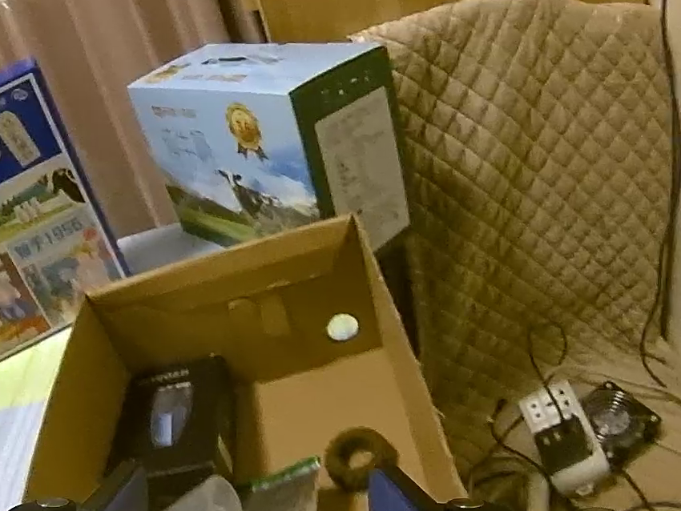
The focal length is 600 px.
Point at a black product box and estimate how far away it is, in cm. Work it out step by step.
Pixel: (176, 427)
Edges: (109, 452), (234, 421)
Size in pixels = √((234 - 109)² + (452 - 421)²) = 129 px
Real size ≈ 9.0 cm
Distance = focal length × real size / size in pixels = 600 × 9.0 / 129 = 41.9 cm
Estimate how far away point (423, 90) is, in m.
0.611
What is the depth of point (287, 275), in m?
0.435
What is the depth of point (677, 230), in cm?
68.2
